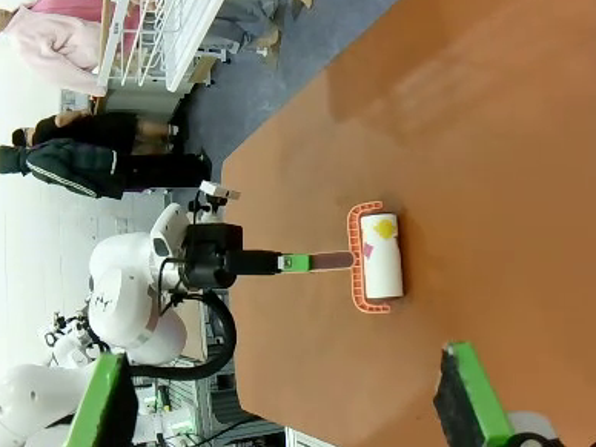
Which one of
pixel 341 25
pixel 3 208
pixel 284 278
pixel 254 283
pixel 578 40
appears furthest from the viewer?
pixel 3 208

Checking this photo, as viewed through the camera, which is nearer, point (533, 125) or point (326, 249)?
point (533, 125)

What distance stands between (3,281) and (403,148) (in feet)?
10.729

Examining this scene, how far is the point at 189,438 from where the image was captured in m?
2.001

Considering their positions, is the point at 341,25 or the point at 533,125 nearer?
the point at 533,125

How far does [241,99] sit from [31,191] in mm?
1538

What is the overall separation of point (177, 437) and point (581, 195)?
2017mm

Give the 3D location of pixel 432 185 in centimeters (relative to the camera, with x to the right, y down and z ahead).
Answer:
(16.8, -4.8, 68.0)

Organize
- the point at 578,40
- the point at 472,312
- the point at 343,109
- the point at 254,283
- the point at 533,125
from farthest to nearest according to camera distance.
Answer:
the point at 254,283 → the point at 343,109 → the point at 472,312 → the point at 533,125 → the point at 578,40

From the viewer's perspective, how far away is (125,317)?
0.726m

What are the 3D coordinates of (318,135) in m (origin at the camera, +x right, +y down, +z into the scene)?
(0.037, -0.157, 0.987)

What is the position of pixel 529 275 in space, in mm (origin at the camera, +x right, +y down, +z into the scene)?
(230, 52, 520)

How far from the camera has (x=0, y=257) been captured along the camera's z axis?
3.261 metres

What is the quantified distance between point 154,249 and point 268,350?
577 mm

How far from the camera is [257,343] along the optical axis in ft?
4.242

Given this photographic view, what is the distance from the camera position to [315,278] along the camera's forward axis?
100.7 cm

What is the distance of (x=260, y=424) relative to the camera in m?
2.050

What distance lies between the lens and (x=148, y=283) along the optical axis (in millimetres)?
741

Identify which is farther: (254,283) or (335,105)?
(254,283)

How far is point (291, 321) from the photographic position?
1.125m

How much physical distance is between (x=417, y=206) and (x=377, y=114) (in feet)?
0.565

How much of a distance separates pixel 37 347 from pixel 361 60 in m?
3.181

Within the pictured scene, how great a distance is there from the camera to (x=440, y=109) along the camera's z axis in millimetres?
660
